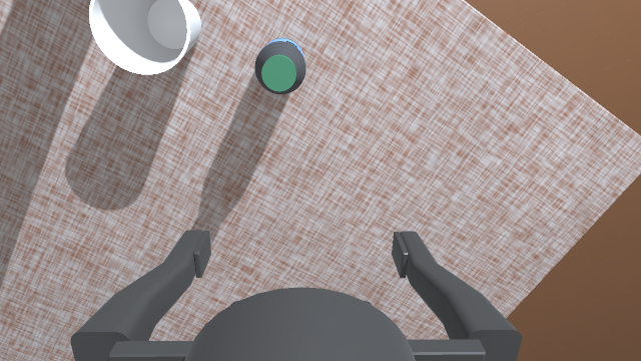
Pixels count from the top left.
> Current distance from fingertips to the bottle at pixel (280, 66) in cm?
21.1 centimeters
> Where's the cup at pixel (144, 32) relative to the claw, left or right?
left
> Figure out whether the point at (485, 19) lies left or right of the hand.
right
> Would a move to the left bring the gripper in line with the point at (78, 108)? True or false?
true
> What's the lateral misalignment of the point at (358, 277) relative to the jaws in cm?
right: 7.5 centimeters
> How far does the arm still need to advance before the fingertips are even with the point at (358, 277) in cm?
33.9 centimeters
